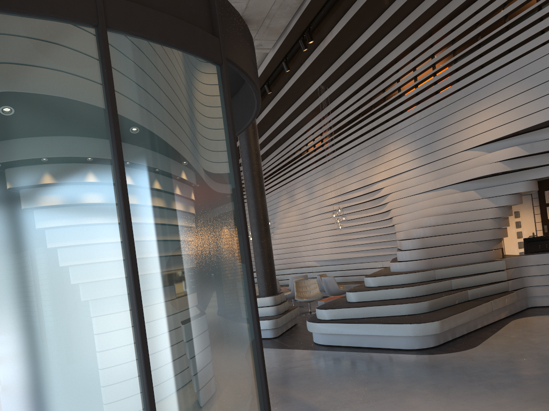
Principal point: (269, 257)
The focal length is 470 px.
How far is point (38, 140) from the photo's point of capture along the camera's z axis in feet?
5.11

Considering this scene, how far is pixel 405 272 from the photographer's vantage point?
7734 millimetres

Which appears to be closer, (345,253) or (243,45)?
(243,45)

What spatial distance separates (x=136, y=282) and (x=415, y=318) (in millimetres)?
5400

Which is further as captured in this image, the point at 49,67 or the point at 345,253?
the point at 345,253

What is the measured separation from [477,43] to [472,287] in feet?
13.2

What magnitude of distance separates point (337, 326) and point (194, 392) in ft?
17.2

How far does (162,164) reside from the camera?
1827 mm

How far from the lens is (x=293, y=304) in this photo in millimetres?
12459

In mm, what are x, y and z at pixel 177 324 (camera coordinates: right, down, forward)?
(-350, 261, 1812)

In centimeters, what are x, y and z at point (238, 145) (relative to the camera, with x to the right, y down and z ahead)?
(-116, -425, 1813)

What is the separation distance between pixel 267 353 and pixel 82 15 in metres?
6.03

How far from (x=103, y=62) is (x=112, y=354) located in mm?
1033

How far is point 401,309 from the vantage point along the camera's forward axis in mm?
6769

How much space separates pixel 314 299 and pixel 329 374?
5.23m

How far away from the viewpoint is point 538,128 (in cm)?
727

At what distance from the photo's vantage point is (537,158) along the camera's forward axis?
24.4ft

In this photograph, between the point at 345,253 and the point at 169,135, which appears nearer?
the point at 169,135

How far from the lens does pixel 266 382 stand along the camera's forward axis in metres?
2.17

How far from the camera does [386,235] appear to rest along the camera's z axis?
1234 centimetres

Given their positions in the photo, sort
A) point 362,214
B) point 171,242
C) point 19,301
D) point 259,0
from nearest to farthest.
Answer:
point 19,301 → point 171,242 → point 259,0 → point 362,214

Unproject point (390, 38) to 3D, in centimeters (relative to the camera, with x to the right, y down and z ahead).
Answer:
(242, -435, 940)

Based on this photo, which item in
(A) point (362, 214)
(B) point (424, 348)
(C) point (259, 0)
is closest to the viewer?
(B) point (424, 348)
